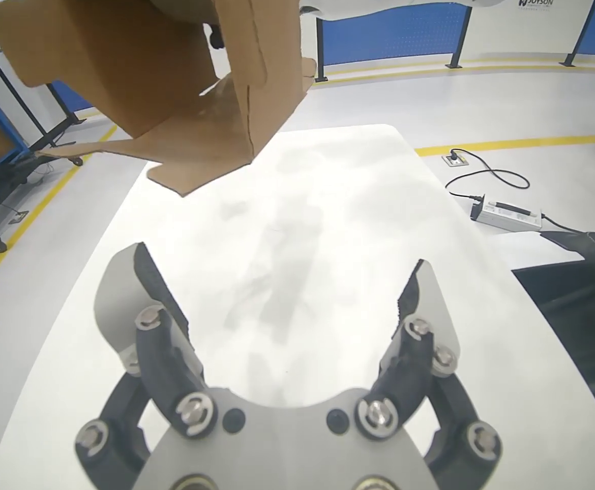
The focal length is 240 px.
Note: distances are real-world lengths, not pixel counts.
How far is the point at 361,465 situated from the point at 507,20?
156.52 inches

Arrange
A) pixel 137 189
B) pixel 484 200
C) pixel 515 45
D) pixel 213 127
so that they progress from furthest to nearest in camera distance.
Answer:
pixel 515 45 > pixel 484 200 > pixel 137 189 > pixel 213 127

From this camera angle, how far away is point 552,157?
56.68 inches

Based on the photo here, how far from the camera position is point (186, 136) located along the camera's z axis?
149mm

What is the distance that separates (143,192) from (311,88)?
2689 mm

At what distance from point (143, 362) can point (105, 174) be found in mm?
2341

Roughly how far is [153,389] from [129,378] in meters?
0.02

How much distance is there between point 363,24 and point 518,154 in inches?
80.42

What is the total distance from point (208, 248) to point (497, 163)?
1791mm

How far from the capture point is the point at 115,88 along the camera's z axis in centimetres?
12.9

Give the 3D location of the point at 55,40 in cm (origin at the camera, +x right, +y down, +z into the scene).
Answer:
(-11.4, -9.8, 9.9)

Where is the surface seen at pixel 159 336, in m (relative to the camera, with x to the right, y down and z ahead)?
(-0.041, 0.027, 0.070)

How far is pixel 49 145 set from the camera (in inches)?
90.74

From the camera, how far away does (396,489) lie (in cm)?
4.5

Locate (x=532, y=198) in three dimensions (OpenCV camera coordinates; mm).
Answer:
(1217, -243, 1229)

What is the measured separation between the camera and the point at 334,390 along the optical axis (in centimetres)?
22.7

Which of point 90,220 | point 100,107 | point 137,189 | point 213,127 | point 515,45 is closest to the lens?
point 100,107

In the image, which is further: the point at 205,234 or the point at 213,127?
the point at 205,234

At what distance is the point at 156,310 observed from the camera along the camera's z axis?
3.00 inches

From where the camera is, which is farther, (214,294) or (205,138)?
(214,294)

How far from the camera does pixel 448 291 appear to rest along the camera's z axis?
292mm

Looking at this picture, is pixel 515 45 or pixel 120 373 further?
pixel 515 45

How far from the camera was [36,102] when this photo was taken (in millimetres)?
2250
